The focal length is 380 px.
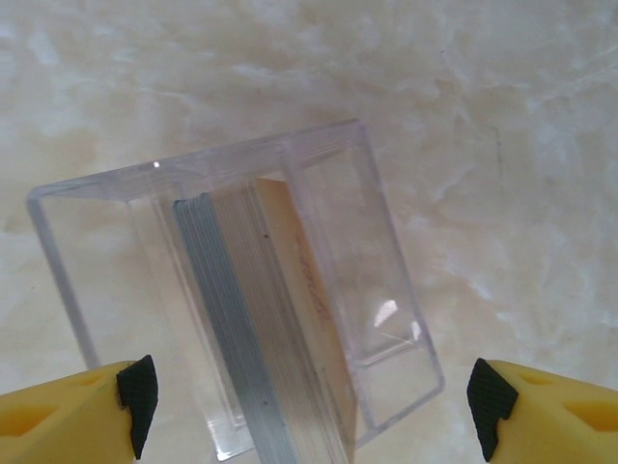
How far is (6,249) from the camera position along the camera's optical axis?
0.142m

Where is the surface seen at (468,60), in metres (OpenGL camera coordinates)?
(0.084, 0.093, -0.199)

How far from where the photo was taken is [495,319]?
198mm

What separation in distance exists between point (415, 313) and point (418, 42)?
137mm

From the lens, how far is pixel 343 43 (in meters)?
0.181

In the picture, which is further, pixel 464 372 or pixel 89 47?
pixel 464 372

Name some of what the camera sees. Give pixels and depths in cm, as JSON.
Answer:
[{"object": "card holder", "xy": [319, 146], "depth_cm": 17.6}]

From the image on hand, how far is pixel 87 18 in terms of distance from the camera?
15.2 centimetres

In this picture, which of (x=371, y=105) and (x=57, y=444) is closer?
(x=57, y=444)

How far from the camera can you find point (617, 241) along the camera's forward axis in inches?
8.73

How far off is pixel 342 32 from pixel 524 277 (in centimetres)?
15.8

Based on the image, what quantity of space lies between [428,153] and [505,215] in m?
0.055

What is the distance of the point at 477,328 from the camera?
19.5 centimetres

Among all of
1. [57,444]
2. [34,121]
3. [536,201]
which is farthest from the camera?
[536,201]

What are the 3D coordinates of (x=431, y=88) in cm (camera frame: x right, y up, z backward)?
(6.2, 7.5, -19.2)

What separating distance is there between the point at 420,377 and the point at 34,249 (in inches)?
6.99

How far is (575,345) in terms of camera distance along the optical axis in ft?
0.692

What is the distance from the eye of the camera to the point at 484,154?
199 mm
